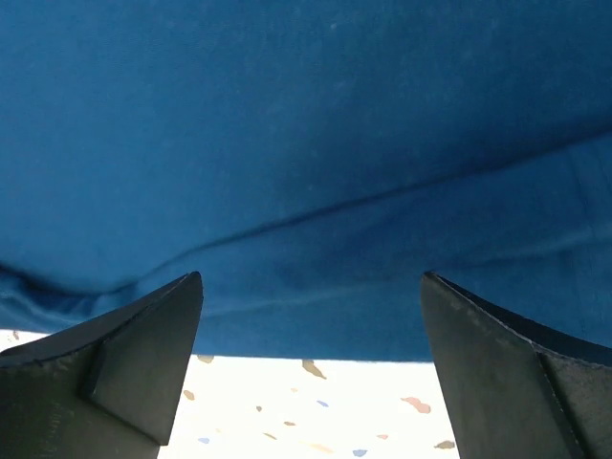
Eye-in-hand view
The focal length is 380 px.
Is it the spot at pixel x=181, y=246 or the spot at pixel x=66, y=414 that's farther from the camera? -> The spot at pixel x=181, y=246.
Now find how far the hem at x=316, y=325 is from the spot at pixel x=181, y=246. Use centimeters. Round it. -> 9 cm.
Report the depth value at the hem at x=316, y=325. Use centimeters. Round it. -> 21 cm.
dist the spot at pixel x=575, y=142 to the spot at pixel x=312, y=166 in centimeters? Round it. -> 10 cm.
Has the spot at pixel x=575, y=142 got more than 6 cm of space between it and the camera? -> Yes.
Quick one: the spot at pixel x=405, y=205 or the spot at pixel x=291, y=224, which is farther out from the camera? -> The spot at pixel x=291, y=224.
Which has the larger distance to the camera, the spot at pixel x=312, y=166 or the spot at pixel x=26, y=248? -> The spot at pixel x=26, y=248.
